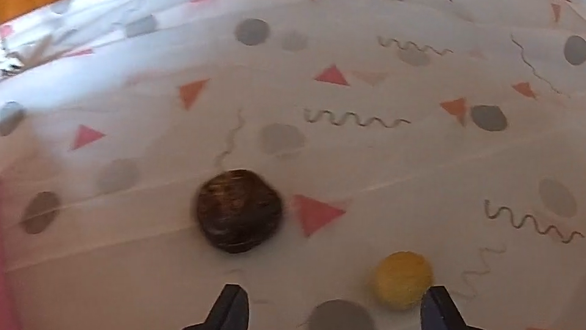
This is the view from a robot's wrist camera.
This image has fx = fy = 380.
1. Of the two upright gridlines in a rule-of-thirds overlay, which one, left or right, is more distant from the white cloth at (396, 146)?
A: left
B: right
A: left
2. Should the camera swing left or right to carry the white cloth at (396, 146) away from the centre of the view?
A: left
B: right
A: left
